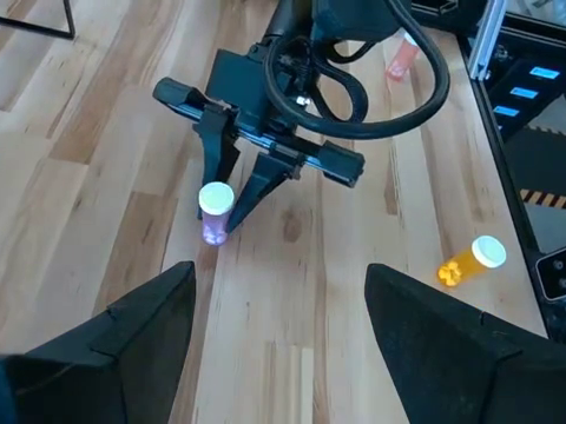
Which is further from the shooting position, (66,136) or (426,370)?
(66,136)

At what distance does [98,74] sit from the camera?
0.407m

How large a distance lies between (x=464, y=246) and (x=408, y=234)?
0.062m

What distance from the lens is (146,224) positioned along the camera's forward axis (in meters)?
0.332

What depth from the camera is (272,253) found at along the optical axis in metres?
0.351

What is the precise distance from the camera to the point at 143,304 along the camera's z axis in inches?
2.91

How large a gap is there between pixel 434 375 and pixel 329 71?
247 mm

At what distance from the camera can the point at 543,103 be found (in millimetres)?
721

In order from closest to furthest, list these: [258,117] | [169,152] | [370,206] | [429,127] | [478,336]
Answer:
[478,336] → [258,117] → [169,152] → [370,206] → [429,127]

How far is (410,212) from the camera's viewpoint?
16.46 inches

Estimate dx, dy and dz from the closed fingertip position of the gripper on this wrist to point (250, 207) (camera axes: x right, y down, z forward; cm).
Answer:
(-2.9, -2.3, 20.3)

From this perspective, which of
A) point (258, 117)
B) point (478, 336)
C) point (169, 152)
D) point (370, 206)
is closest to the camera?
point (478, 336)

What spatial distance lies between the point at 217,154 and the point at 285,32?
0.337ft

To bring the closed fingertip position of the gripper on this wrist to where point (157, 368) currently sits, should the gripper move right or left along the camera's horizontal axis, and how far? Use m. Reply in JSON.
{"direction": "left", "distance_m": 0.025}

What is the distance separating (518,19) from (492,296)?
0.511m

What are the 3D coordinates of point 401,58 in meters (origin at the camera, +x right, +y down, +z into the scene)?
(0.153, -0.200, 0.509)

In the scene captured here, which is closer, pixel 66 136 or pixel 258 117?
pixel 258 117

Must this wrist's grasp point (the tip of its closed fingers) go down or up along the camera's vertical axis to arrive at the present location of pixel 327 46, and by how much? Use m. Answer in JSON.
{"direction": "up", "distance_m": 0.139}

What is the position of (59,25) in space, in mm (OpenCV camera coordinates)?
(-265, -222, 431)

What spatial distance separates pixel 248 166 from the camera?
0.395m

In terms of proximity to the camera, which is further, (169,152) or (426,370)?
(169,152)

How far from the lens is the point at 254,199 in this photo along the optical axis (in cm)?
30.9

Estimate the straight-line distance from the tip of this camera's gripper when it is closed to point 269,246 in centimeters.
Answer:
24.5

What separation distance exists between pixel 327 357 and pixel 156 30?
0.428m

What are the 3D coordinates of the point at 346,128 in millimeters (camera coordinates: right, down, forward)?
(36, -47, 222)

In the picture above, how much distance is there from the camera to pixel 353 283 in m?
0.358

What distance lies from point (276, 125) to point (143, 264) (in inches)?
6.27
